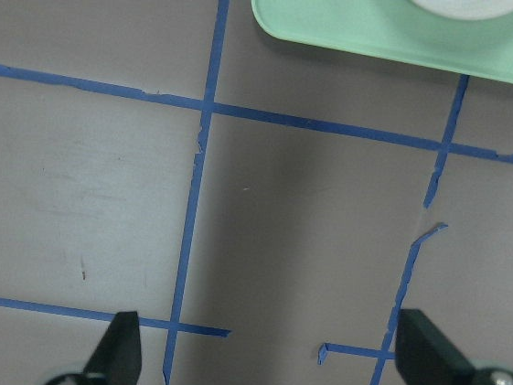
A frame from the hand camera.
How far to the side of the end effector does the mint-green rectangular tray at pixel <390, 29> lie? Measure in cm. 12.2 cm right
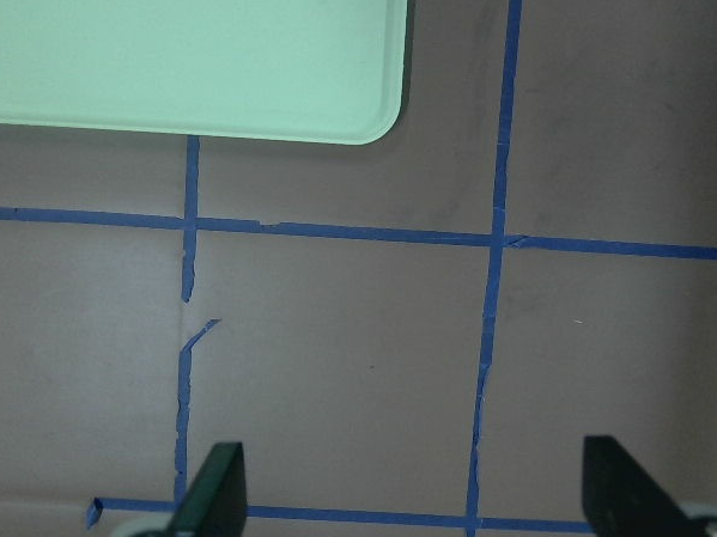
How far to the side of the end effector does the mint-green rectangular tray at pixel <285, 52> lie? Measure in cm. 7.7 cm left
